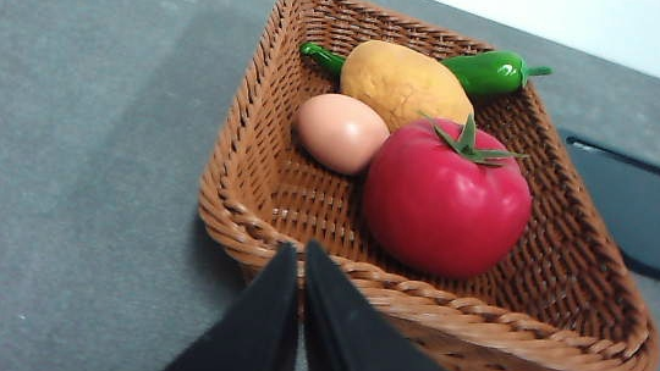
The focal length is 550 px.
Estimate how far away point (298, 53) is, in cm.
40.5
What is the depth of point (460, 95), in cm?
35.3
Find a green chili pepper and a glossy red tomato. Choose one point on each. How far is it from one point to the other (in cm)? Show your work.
Green chili pepper: at (491, 72), depth ~ 39.2 cm
Glossy red tomato: at (447, 215), depth ~ 24.3 cm
Offset in the image plane ~ 10.4 cm
Depth offset = 39.2 - 24.3 = 14.9 cm
Straight-line distance = sqrt(offset in the image plane**2 + depth offset**2) = sqrt(10.4**2 + 14.9**2) = 18.2 cm
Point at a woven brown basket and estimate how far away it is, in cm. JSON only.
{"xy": [559, 306], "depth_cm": 26.2}
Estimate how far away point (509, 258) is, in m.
0.31
